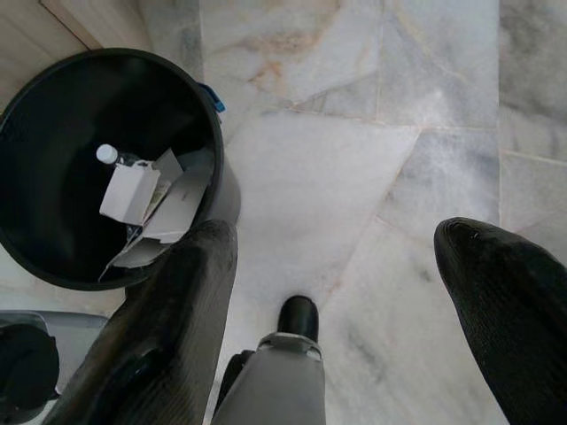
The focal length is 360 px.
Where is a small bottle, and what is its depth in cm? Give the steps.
Position in the image: (109, 155)
Edges: (97, 150), (132, 164)
Apparent size = √((132 - 97)² + (164 - 150)²) = 38 px
Physical size ≈ 5.5 cm
Distance = focal length · physical size / apparent size = 360 · 5.5 / 38 = 52.1 cm
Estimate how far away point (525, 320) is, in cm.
6.3
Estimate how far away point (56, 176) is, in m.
0.529
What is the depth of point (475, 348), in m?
0.081
